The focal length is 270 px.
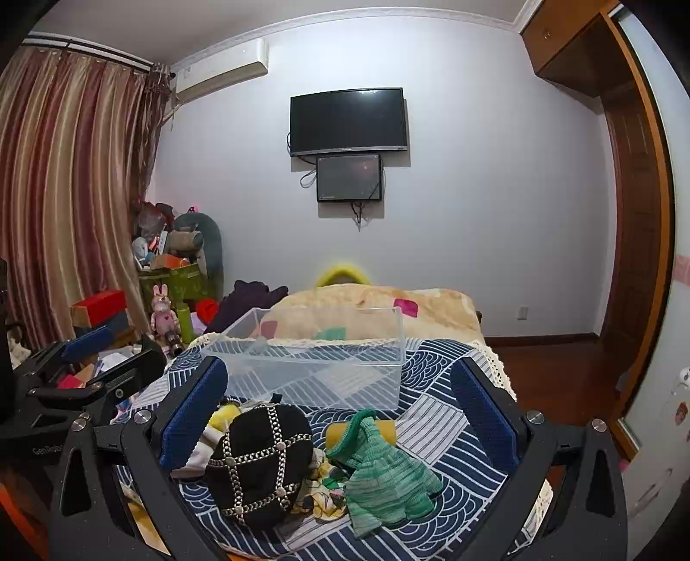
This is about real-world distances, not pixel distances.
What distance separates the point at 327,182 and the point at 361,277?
625mm

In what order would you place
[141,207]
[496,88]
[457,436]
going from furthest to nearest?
[141,207] → [496,88] → [457,436]

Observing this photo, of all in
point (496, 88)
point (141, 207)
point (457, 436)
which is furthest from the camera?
point (141, 207)

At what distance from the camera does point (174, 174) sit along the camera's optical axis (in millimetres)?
1759

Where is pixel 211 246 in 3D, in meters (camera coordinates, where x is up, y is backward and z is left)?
(0.285, -1.706, 0.873)

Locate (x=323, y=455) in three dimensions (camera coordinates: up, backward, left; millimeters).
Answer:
(-159, -217, 13)

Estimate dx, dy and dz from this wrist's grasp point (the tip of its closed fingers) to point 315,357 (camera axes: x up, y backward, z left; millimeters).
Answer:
(-78, -293, 36)

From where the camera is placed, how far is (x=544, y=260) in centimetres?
141.7

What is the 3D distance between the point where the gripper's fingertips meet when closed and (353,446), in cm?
11.1

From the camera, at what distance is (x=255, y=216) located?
1.73 m

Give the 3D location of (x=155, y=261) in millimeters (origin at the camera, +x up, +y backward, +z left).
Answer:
(163, -1408, 1149)

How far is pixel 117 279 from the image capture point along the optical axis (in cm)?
137.4

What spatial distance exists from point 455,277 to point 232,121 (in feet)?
6.26

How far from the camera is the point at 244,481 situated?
0.544 feet

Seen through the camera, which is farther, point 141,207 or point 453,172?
point 141,207

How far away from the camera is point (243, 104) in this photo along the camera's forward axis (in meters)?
1.53

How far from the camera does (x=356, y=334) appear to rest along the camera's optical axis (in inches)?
16.93

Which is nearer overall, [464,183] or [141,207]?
[464,183]

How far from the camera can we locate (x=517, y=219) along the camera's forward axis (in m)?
1.40

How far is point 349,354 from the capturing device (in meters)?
0.42

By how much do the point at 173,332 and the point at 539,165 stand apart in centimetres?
232.9

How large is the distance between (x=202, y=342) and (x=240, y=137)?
165.1 cm

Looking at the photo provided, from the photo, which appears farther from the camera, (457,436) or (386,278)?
(386,278)

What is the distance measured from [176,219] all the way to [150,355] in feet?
6.78

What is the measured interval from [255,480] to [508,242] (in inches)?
70.48

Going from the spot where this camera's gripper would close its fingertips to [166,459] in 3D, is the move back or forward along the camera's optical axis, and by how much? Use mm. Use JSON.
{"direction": "back", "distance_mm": 74}

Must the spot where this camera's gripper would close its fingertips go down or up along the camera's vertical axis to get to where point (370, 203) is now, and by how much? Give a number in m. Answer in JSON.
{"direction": "up", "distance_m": 0.549}
